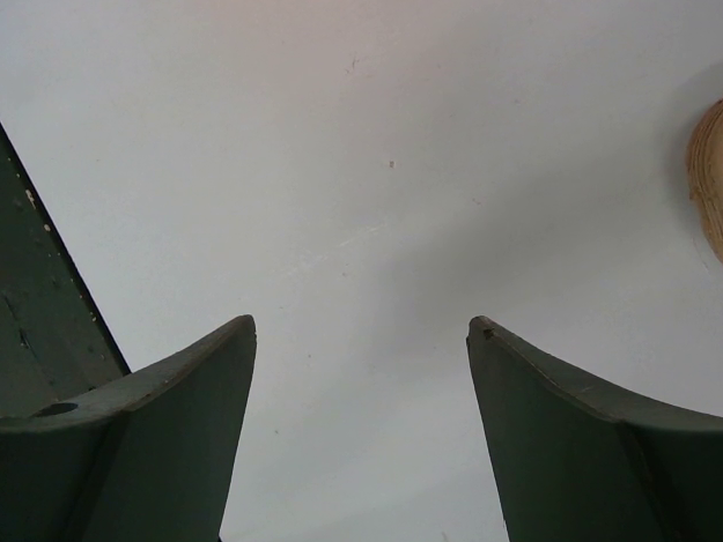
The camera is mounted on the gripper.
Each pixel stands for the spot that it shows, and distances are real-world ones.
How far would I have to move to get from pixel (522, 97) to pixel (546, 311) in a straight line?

That's roughly 13.6 centimeters.

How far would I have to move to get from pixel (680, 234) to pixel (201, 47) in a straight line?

That's roughly 33.4 centimeters.

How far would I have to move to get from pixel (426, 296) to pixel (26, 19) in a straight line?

That's roughly 35.0 centimeters.

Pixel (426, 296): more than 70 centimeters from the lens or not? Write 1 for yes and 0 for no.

0

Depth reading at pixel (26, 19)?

32.7 centimeters or so.

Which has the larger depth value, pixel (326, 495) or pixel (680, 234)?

Pixel (326, 495) is more distant.

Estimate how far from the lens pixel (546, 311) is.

29.1 centimeters.

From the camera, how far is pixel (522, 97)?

It's roughly 28.0 centimeters from the lens.

